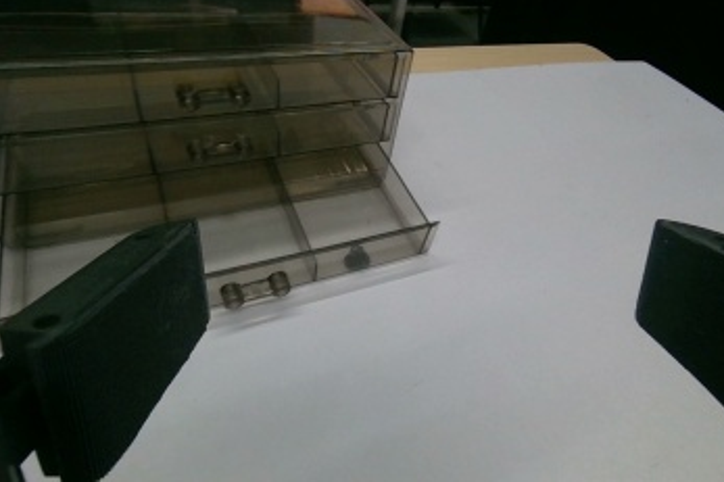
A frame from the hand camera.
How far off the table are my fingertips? 0.141 metres.
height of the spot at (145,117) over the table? 0.073 metres.
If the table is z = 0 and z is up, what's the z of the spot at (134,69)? 0.098 metres.
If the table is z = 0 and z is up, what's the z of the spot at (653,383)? 0.000 metres.
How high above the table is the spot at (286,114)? 0.068 metres.
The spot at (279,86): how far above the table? 0.085 metres.
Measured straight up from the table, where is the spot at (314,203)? 0.000 metres.
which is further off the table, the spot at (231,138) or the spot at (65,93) The spot at (65,93).
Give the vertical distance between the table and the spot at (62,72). 0.099 metres.
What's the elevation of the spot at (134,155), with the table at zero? 0.052 metres.
